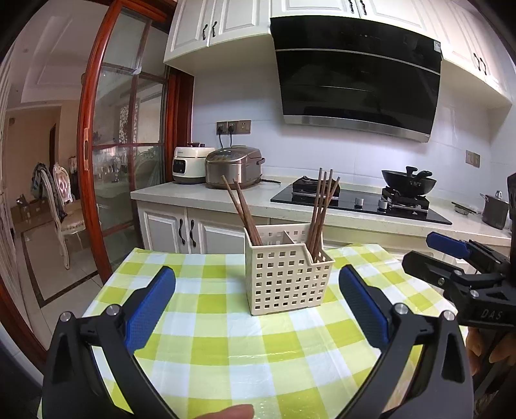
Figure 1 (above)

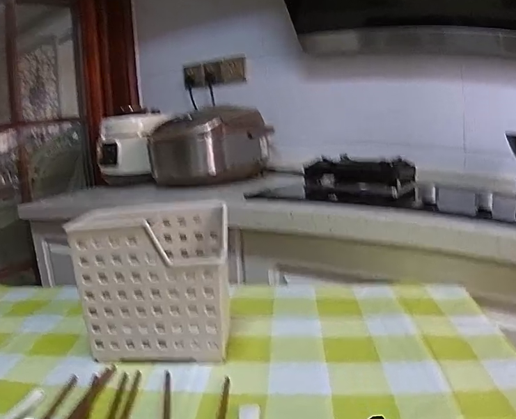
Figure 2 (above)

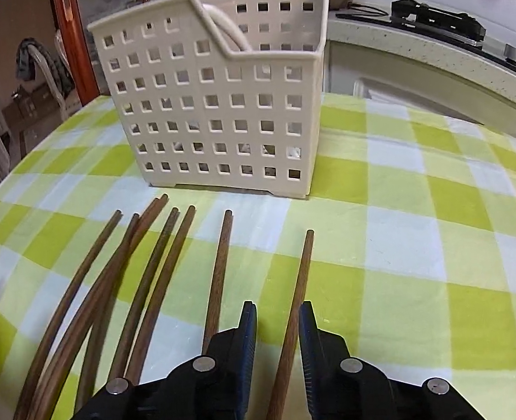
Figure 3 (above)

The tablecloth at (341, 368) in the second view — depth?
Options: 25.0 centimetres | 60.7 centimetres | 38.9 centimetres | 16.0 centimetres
38.9 centimetres
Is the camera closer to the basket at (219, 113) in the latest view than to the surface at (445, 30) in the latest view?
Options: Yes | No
Yes
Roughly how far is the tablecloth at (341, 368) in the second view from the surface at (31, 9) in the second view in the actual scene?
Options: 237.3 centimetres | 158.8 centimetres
158.8 centimetres
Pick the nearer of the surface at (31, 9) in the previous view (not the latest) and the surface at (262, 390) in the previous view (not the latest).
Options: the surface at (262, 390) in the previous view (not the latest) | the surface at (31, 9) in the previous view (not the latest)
the surface at (262, 390) in the previous view (not the latest)
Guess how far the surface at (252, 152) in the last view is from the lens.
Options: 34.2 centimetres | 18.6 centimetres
18.6 centimetres
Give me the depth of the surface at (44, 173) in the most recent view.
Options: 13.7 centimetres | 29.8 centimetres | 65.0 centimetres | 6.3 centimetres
29.8 centimetres
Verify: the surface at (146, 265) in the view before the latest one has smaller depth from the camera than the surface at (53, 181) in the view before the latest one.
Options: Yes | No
Yes
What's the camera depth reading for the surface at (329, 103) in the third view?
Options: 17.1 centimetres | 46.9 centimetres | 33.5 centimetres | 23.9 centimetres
33.5 centimetres
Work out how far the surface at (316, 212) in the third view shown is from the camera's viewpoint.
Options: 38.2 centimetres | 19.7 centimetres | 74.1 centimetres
19.7 centimetres
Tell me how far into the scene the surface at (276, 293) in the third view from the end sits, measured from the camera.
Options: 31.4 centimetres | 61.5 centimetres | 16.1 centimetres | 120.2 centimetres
31.4 centimetres
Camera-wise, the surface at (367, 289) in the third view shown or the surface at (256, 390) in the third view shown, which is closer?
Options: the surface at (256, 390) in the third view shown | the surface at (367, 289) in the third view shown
the surface at (256, 390) in the third view shown
